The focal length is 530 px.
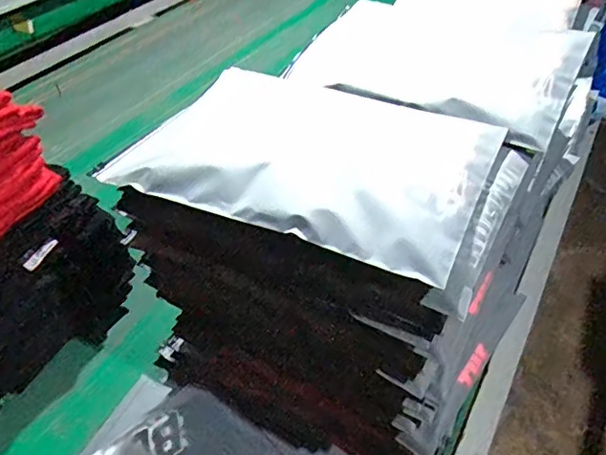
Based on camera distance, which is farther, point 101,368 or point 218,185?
point 101,368

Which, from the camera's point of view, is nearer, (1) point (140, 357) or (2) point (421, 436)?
(2) point (421, 436)

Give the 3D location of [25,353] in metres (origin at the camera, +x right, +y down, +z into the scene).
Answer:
(-0.354, 0.160, 0.676)

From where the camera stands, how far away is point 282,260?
0.473 metres

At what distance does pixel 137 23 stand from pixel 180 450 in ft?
4.422

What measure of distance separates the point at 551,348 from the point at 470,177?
135.7cm

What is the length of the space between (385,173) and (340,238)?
0.399 ft

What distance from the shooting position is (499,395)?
827 mm

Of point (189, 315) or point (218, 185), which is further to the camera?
point (189, 315)

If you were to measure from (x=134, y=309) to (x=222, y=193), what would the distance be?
383mm

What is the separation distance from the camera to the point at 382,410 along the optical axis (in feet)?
1.809

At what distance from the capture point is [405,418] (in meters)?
0.545

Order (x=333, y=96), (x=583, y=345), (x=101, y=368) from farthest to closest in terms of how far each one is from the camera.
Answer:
1. (x=583, y=345)
2. (x=101, y=368)
3. (x=333, y=96)

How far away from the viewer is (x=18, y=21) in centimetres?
185.1

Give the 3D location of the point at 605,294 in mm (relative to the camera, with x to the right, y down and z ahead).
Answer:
(1008, 225, 1766)

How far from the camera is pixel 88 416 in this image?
0.684 m

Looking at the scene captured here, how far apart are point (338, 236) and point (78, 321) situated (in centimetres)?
46.4

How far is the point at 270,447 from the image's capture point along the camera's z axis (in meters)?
0.609

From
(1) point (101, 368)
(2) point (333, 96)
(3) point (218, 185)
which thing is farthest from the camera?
(1) point (101, 368)

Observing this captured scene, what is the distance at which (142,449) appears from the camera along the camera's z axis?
1.991 ft

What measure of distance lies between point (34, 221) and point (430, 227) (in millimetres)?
498

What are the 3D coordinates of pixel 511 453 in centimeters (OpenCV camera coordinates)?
(52.9, 57.3, 134.3)

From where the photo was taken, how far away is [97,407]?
69.2cm
